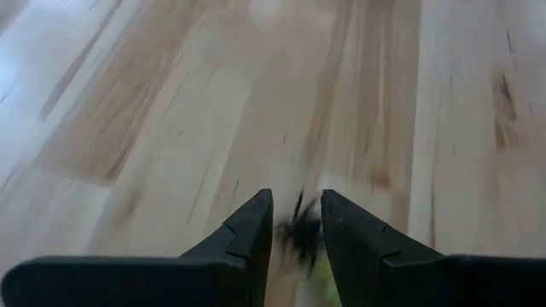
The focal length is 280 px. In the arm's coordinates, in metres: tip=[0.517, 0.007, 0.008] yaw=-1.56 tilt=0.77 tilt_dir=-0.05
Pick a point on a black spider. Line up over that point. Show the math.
Black spider: pixel (299, 231)
Going straight down, the gripper lands at: (295, 212)
Offset right in the picture ~ 0.002 m
Offset up in the picture ~ -0.008 m
Picture right, in the arm's axes = (cos(yaw), sin(yaw)) = (cos(-1.56), sin(-1.56)) = (0.011, -1.000)
Picture up, in the arm's axes = (-sin(yaw), cos(yaw)) = (1.000, 0.011)
Move = offset right * picture right + offset up * picture up = 0.002 * (0.011, -1.000) + (-0.008) * (1.000, 0.011) = (-0.008, -0.002) m
Target = tip + move = (0.517, 0.007) + (-0.008, -0.002) = (0.509, 0.005) m
Length of the move = sqrt((-0.008)**2 + (-0.002)**2) = 0.008 m
Lined up already (within 0.02 m)? 0.008 < 0.02, so yes
